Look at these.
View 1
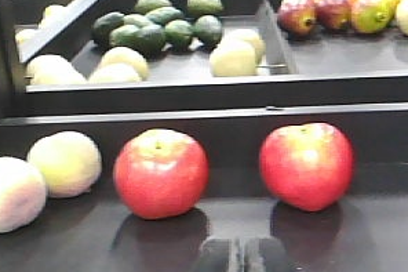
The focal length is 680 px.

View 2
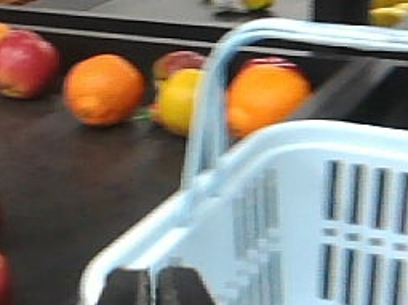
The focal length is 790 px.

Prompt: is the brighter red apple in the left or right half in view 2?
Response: left

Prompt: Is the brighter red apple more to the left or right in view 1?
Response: right

